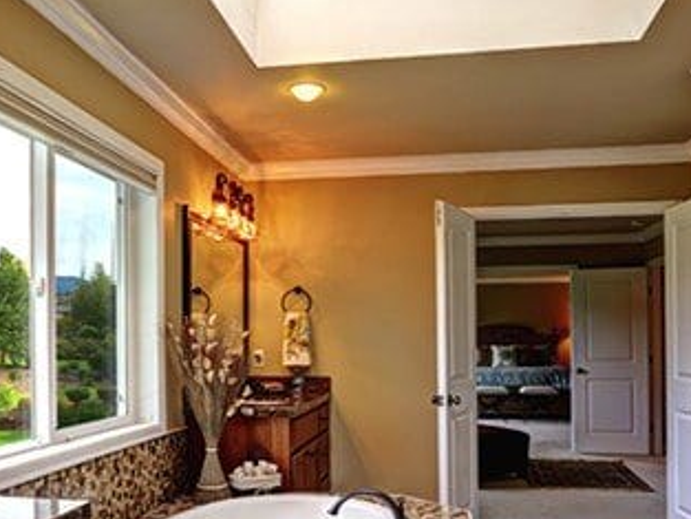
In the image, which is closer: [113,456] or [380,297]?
[113,456]

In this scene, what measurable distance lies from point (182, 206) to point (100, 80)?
0.89 metres

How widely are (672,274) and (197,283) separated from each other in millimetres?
2672

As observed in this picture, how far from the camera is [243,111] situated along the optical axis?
3.50 m

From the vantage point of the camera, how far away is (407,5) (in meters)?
2.85

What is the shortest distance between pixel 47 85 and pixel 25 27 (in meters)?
0.18

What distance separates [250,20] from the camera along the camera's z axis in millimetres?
2807

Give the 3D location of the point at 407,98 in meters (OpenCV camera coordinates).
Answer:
(0.27, -0.72, 3.35)

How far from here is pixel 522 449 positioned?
19.2 feet

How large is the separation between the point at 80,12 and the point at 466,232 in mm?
2566

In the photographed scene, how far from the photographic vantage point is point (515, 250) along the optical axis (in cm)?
779

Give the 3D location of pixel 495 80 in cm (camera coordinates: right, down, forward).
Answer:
(63, -75, 317)

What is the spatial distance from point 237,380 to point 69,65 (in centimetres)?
184

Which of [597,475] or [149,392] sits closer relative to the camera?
[149,392]

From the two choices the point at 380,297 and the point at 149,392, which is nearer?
the point at 149,392

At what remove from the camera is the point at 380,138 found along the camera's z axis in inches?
156

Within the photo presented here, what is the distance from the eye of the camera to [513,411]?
9953 mm

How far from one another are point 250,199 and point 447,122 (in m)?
1.22

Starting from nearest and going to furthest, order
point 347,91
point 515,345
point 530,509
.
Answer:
point 347,91
point 530,509
point 515,345

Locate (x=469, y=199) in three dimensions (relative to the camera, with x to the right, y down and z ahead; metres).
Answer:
(0.74, -0.34, 4.40)

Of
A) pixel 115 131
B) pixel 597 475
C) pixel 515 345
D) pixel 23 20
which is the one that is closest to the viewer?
pixel 23 20

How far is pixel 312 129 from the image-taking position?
380cm

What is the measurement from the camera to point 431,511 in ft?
9.15
